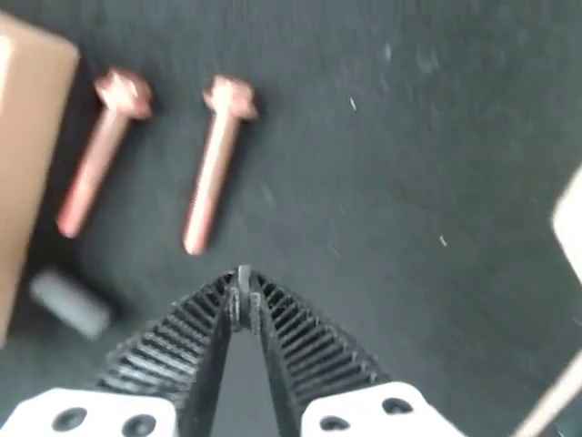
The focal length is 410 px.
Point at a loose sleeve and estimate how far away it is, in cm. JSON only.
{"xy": [69, 303], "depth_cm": 18.3}
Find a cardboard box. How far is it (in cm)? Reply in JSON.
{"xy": [23, 155], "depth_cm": 15.9}
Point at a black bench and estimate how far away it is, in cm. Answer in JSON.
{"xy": [409, 137], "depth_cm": 15.8}
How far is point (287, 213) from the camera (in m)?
0.17
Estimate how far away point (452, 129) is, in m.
0.16
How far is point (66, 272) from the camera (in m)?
0.19
